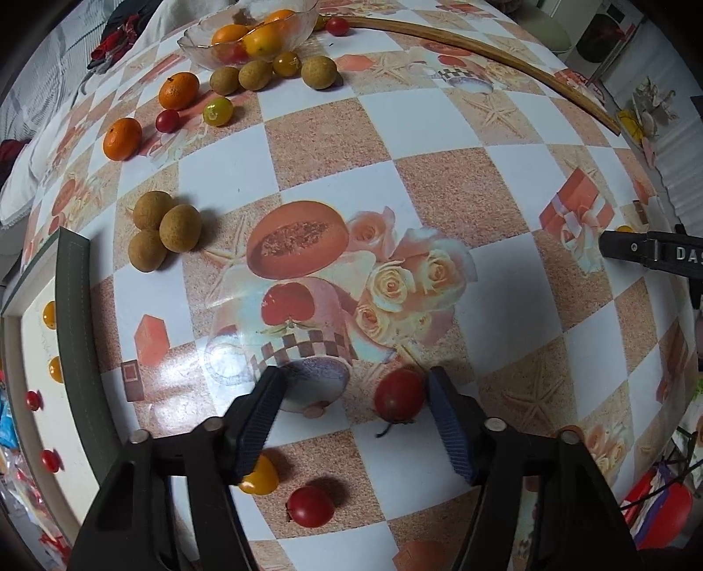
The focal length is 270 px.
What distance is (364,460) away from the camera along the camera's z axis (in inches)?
4.64

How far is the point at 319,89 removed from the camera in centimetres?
15.2

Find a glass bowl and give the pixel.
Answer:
[198,44]

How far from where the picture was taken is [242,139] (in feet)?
0.478

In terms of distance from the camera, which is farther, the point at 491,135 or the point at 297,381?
the point at 491,135

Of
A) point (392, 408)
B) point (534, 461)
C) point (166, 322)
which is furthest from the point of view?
point (166, 322)

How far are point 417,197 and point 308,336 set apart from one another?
93mm

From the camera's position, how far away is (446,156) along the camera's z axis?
14.2 cm

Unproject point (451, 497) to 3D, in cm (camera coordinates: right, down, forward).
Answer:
(5.3, 10.9, 11.3)

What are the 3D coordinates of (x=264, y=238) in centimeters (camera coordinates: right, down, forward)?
(-4.7, -3.2, 13.5)

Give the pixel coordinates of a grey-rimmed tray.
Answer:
(72, 308)

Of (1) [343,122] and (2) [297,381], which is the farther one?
(1) [343,122]

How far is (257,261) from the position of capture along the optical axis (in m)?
0.133

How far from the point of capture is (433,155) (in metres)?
0.142

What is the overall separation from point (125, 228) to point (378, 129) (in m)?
0.187

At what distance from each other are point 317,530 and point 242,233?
17.2 cm

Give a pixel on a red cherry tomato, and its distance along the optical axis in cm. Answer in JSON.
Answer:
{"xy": [399, 394], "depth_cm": 10.7}

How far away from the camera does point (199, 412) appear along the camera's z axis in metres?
0.121

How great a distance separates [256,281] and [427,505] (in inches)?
5.96

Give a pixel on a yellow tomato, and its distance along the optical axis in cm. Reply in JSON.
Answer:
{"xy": [260, 477], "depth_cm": 10.2}

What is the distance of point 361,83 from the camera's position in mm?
153
